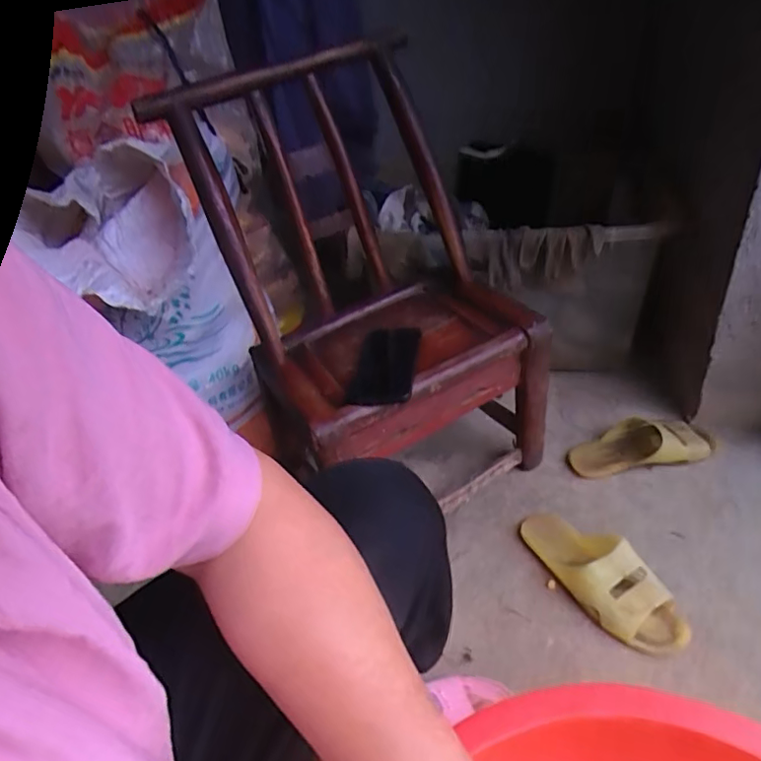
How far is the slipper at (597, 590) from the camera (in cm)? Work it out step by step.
Opposite edges: (546, 513), (671, 653)
Actual span across the view ≈ 25.1 cm
Span in pixels = √((671 − 546)² + (653 − 513)²) = 188 px
Focal length ≈ 550 px
Distance = focal length × actual span / span in pixels = 550 × 25.1 / 188 = 73.4 cm
